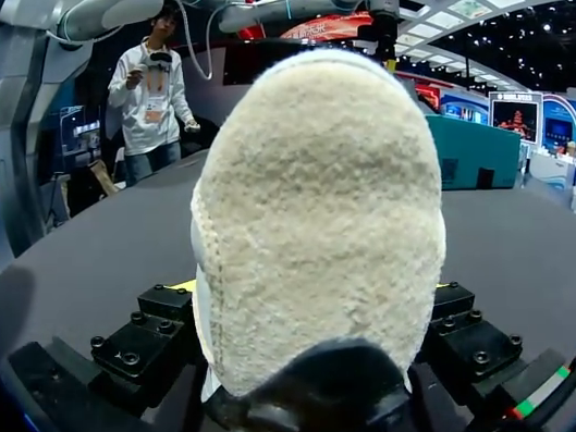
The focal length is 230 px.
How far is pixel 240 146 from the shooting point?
48 millimetres

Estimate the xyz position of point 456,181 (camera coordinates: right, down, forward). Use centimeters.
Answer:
(32.7, -6.0, 35.7)

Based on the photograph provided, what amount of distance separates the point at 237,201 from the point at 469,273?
0.660 feet

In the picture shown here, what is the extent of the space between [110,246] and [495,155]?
677mm

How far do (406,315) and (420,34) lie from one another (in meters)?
6.561

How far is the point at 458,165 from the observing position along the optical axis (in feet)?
1.133

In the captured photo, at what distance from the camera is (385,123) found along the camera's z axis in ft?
0.144

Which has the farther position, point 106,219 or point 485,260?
point 106,219

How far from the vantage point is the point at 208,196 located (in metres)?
0.053

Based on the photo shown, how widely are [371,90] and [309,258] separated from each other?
3.9cm

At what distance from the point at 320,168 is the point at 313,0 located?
2.503 ft

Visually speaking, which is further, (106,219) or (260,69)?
(260,69)

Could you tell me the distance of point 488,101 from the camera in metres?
3.941

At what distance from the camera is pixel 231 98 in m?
2.319

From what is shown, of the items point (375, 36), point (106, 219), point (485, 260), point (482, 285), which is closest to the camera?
point (482, 285)

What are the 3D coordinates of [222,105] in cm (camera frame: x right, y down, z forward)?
(-76.7, -124.3, 234.0)

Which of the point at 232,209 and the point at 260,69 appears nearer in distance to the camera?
the point at 232,209

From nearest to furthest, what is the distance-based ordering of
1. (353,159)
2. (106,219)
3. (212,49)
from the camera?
(353,159), (106,219), (212,49)

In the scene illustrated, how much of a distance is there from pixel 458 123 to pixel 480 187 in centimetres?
15.7

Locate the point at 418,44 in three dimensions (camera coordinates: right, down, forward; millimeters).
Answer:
(3399, -4454, 4062)

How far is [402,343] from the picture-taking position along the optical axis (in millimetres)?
46

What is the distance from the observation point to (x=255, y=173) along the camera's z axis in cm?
4.8

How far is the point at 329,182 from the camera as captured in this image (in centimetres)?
4.6
